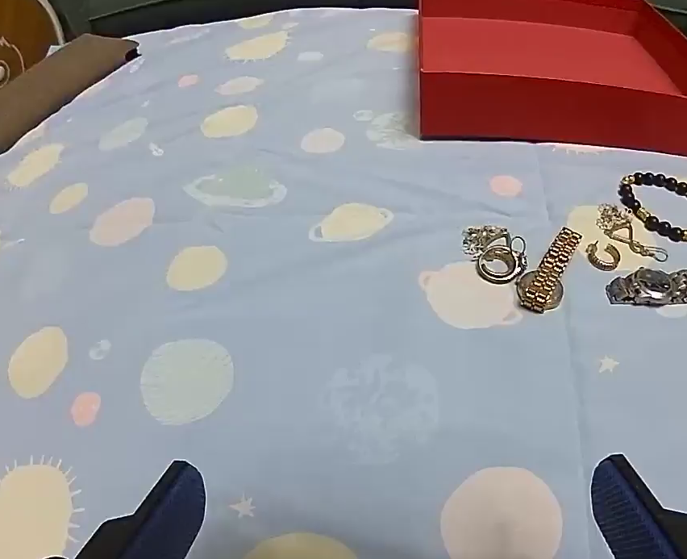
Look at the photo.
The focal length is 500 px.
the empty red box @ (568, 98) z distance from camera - 11 inches
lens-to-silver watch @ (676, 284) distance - 9 inches
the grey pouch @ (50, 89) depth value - 19 inches
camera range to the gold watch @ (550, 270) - 9 inches
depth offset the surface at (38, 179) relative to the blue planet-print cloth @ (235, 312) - 5 inches
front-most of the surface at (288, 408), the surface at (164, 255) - the surface at (288, 408)
